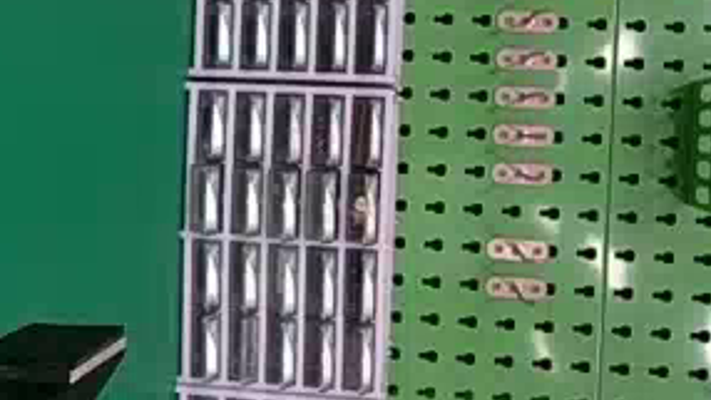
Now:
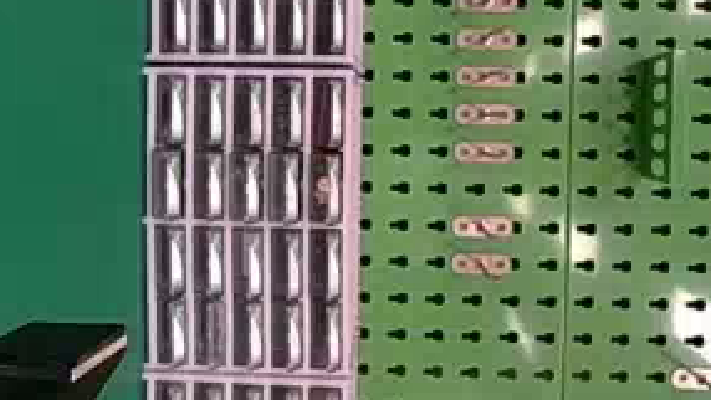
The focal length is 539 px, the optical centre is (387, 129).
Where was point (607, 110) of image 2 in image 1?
[650, 134]
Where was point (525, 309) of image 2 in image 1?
[560, 336]
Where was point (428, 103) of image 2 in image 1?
[466, 122]
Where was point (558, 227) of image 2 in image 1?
[595, 252]
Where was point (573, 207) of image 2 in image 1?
[611, 232]
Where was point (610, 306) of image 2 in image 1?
[649, 337]
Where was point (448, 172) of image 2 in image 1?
[484, 193]
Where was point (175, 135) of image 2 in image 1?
[215, 150]
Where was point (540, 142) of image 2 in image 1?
[580, 165]
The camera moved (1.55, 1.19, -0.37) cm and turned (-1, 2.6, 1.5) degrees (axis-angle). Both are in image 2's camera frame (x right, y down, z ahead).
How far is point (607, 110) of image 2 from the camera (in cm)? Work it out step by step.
Same point in image 1: (650, 134)
Lens distortion: small
With the camera's turn undone = (650, 134) rotated by (1, -2.6, -1.5) degrees = (620, 118)
Parallax in x = 620 − 607 = 13 px
Pixels from centre = 620 − 387 = 233 px
Depth = (focal length × move right − pixels from centre × move ahead) / parallax = (539 × 1.55 − 233 × (-0.37)) / 13 = (835.45 − (-86.21)) / 13 = 921.66 / 13 = 70.9 cm
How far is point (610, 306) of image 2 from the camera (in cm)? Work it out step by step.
Same point in image 1: (649, 337)
Lens distortion: small
With the camera's turn undone = (649, 337) rotated by (1, -2.6, -1.5) degrees = (623, 316)
Parallax in x = 623 − 610 = 13 px
Pixels from centre = 623 − 387 = 236 px
Depth = (focal length × move right − pixels from centre × move ahead) / parallax = (539 × 1.55 − 236 × (-0.37)) / 13 = (835.45 − (-87.32)) / 13 = 922.77 / 13 = 71.0 cm
